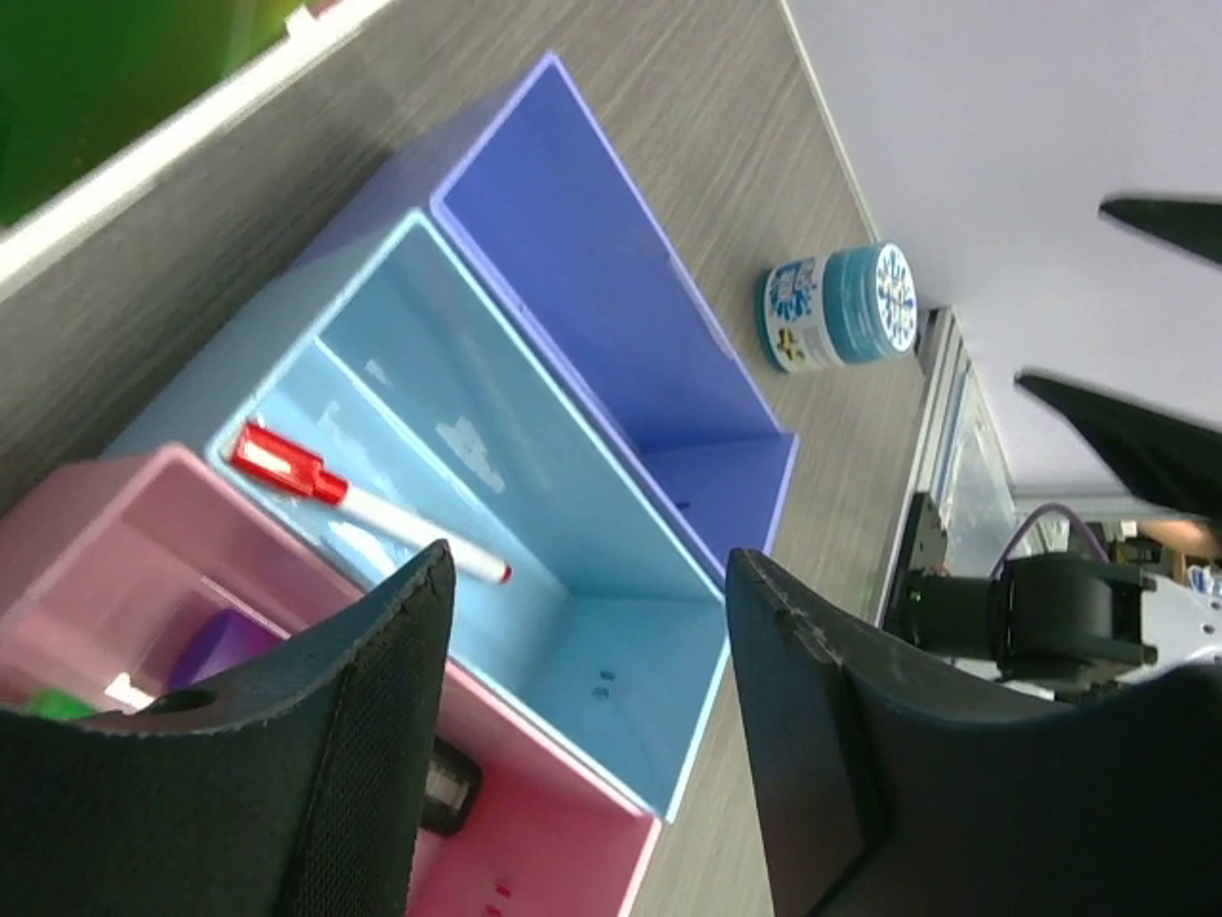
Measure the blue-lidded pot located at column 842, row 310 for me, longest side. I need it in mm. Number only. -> 92
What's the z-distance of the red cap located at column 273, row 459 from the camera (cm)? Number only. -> 19.6
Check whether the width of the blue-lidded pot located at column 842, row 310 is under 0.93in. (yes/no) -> no
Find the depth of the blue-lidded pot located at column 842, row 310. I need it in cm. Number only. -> 39.7
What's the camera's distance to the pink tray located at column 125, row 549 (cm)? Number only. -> 17.6
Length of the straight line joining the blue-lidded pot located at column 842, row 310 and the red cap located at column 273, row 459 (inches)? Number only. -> 11.9
